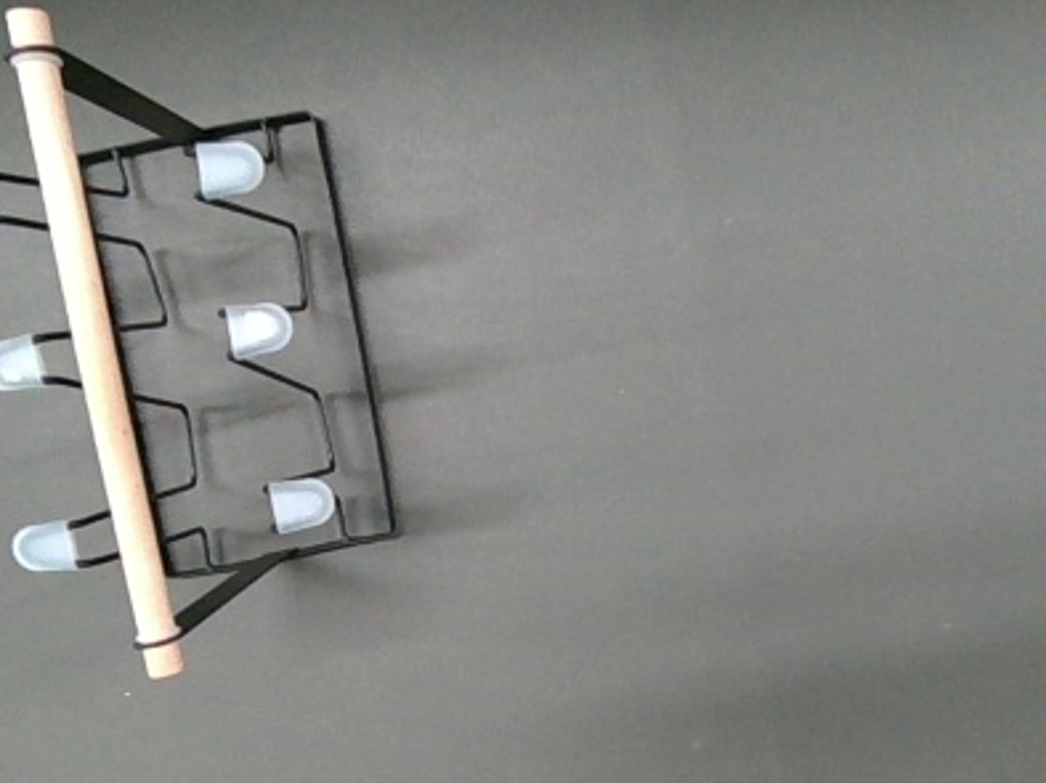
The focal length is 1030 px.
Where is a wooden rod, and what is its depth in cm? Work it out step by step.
Location: (25, 25)
Endpoints: (24, 9), (167, 676)
Span in the image = sqrt((167 - 24)^2 + (676 - 9)^2) = 682 px
Real span ≈ 24.2 cm
Depth = focal length * real span / span in the image = 1030 * 24.2 / 682 = 36.5 cm
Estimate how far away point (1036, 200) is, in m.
0.55
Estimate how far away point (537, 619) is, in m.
0.58
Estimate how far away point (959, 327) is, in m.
0.56
